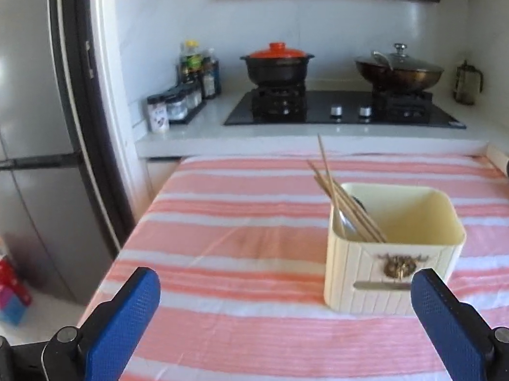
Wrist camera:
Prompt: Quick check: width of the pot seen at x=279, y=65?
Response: ~19.9 cm

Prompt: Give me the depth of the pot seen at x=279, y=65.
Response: ~90.2 cm

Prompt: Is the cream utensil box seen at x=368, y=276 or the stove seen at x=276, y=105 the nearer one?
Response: the cream utensil box

